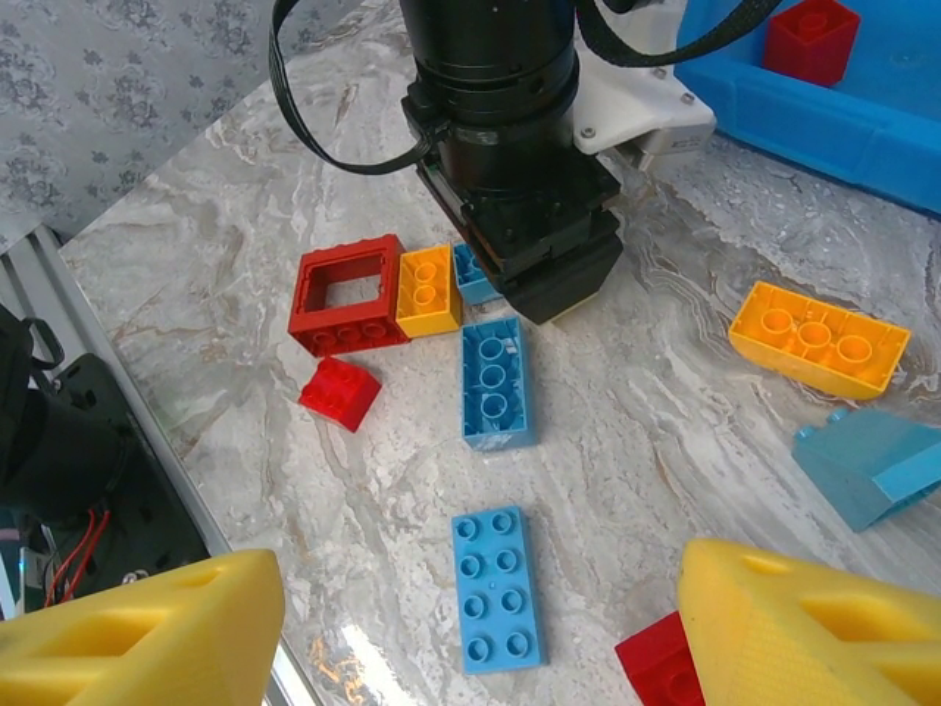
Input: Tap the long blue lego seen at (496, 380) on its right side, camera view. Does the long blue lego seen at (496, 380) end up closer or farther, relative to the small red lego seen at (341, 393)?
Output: closer
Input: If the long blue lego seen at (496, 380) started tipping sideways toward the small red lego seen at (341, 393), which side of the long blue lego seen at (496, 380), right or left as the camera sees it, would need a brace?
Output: left
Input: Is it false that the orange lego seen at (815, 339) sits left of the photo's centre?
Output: yes
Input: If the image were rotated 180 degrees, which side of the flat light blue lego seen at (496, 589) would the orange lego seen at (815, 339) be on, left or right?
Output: left
